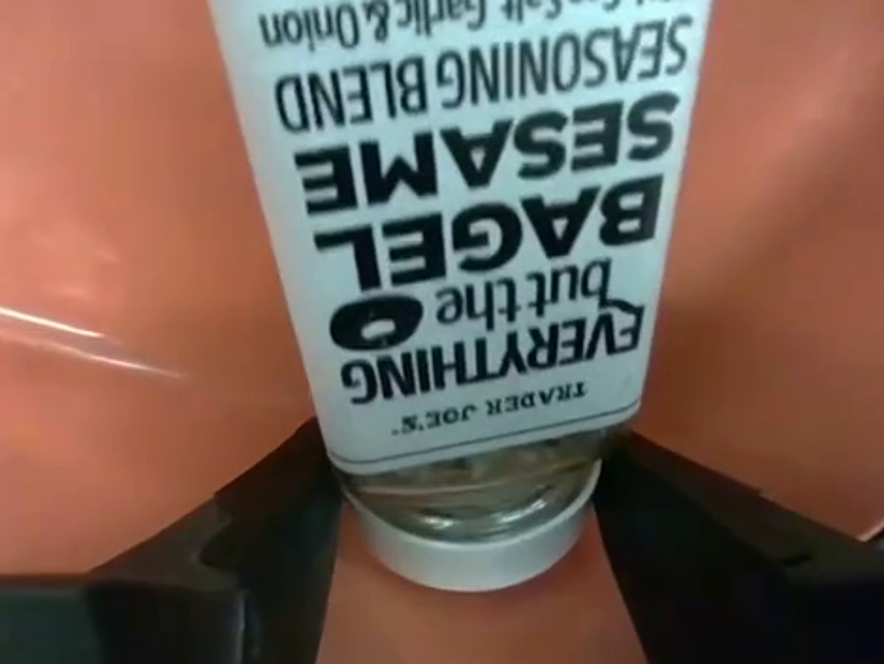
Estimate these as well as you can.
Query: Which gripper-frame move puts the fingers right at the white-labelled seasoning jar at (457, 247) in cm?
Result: 0.5cm to the left, then 4.2cm up, then 3.1cm back
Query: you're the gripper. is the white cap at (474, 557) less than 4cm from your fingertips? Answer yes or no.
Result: yes
